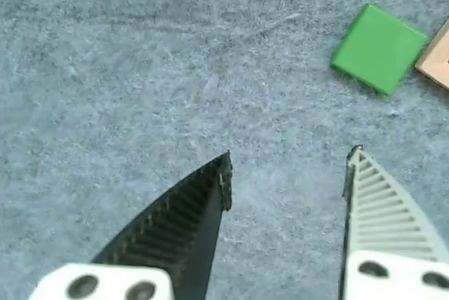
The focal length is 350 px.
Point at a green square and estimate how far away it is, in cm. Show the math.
Location: (379, 50)
Endpoints: (360, 80), (399, 18)
Size in the image = √((399 - 360)² + (80 - 18)²) = 73 px
Physical size ≈ 3.5 cm
Depth = focal length × physical size / size in the image = 350 × 3.5 / 73 = 16.8 cm
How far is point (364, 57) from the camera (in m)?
0.18
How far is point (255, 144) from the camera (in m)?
0.20
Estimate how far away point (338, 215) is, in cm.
20.9
